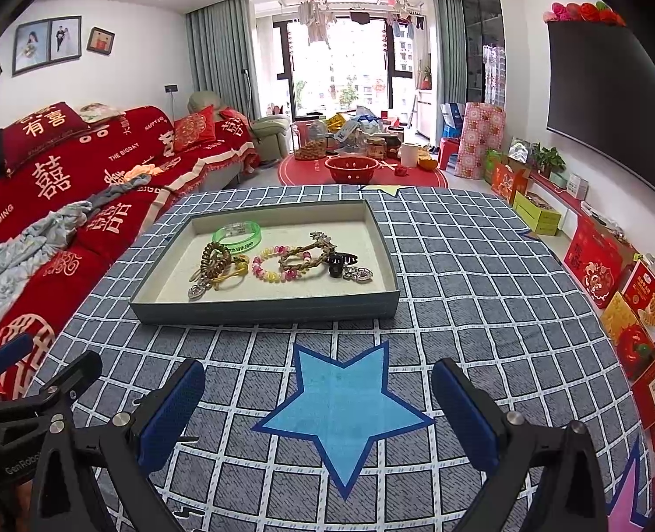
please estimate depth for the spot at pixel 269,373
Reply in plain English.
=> About 214 mm from the camera.
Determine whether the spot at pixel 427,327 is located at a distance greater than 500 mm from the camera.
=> No
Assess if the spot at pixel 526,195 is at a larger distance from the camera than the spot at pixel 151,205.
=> Yes
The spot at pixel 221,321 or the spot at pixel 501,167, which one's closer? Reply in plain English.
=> The spot at pixel 221,321.
